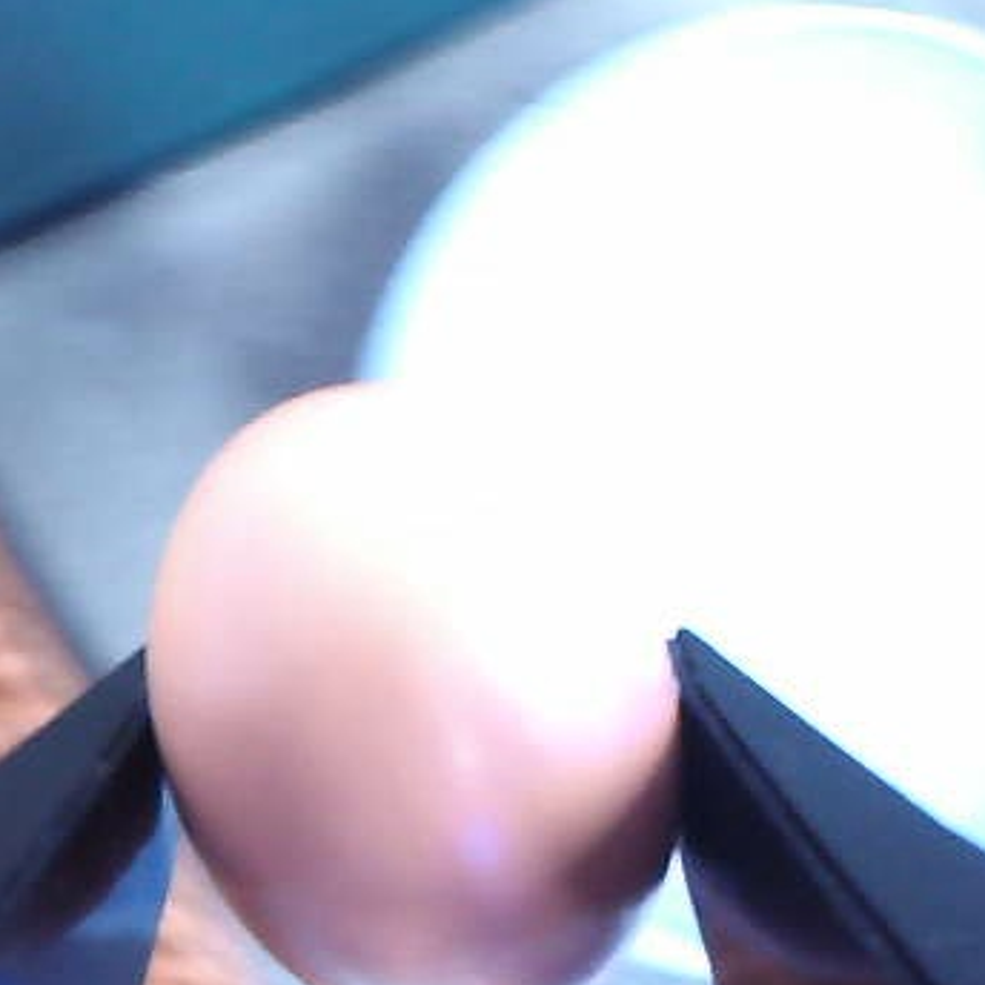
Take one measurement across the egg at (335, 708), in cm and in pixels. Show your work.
True span ~ 4.1 cm
Endpoints: (153, 708), (674, 708)
Span in the image = 674 - 153 = 521 px
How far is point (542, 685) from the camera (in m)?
0.092
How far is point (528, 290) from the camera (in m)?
0.305
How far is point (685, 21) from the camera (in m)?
0.404
